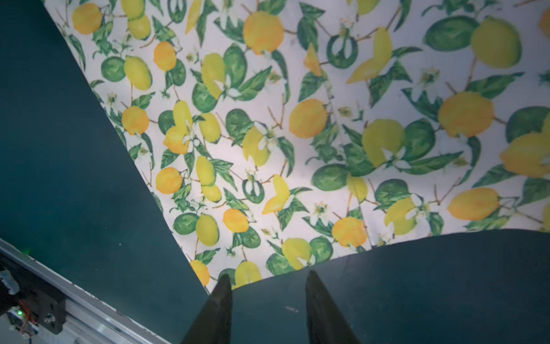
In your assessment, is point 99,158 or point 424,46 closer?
point 424,46

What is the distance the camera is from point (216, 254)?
195mm

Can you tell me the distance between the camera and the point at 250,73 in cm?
14.1

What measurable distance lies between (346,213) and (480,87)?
0.327ft

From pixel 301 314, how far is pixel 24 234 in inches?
14.64

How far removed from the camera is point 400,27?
0.404ft

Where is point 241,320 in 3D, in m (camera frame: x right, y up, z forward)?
(-0.034, -0.139, 0.217)

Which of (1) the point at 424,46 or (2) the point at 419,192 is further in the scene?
(2) the point at 419,192

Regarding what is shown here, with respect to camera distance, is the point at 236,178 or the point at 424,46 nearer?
the point at 424,46

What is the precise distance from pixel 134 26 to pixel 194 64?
2.34 inches

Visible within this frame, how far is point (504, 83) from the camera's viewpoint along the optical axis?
11.8cm

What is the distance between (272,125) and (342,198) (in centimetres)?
6.8

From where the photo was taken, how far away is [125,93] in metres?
0.173

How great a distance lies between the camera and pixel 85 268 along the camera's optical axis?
25.8 cm

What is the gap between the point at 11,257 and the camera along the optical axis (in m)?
0.296

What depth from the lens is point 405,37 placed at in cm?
12.4

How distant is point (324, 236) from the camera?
164 mm

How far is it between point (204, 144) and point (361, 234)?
5.23 inches

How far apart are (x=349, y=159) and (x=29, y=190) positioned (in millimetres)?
366

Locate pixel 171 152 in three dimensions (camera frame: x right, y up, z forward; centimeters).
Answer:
(-8.9, 1.6, 17.8)

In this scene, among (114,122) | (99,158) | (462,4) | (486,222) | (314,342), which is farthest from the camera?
(99,158)

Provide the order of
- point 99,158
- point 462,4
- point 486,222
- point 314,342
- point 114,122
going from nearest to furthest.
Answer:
point 314,342 → point 462,4 → point 486,222 → point 114,122 → point 99,158

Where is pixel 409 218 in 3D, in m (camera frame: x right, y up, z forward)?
(0.090, -0.029, 0.151)
